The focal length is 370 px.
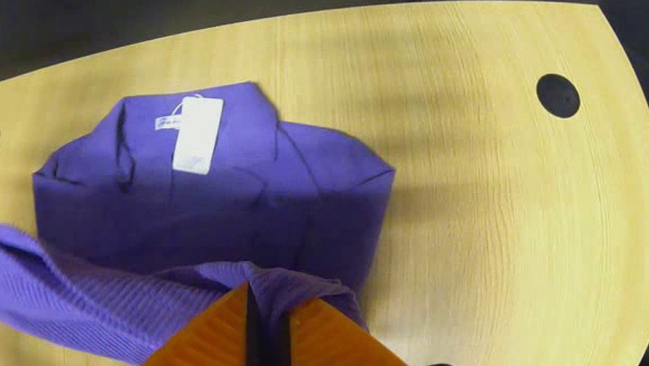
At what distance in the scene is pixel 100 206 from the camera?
1.130ft

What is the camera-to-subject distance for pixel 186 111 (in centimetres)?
35.8

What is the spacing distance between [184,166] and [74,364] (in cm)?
31.8

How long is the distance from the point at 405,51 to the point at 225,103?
0.205 m

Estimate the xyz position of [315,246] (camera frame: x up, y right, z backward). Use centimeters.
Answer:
(-6.3, -0.7, -31.2)

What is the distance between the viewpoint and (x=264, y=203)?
0.331m

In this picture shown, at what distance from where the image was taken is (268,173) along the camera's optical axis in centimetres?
33.7

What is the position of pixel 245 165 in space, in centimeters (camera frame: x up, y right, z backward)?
(1.9, -7.6, -34.0)

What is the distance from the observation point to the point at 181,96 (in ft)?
1.189

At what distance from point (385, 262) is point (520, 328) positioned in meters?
0.159

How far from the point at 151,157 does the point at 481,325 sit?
15.26 inches

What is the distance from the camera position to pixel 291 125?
0.345 m

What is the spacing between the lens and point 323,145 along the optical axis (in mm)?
336

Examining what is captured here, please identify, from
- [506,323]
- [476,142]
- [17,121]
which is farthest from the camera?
[17,121]

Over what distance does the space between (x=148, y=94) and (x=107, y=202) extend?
0.161m

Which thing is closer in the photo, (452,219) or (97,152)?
(452,219)

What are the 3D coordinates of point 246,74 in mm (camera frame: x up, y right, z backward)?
(138, -85, -376)

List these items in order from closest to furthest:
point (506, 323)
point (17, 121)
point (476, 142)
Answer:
point (506, 323), point (476, 142), point (17, 121)

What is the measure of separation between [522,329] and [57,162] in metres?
0.571

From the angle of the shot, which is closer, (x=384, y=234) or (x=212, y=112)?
(x=384, y=234)

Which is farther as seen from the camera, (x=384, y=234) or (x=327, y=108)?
(x=327, y=108)

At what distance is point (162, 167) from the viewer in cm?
35.4

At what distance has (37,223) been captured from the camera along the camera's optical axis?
0.345 metres
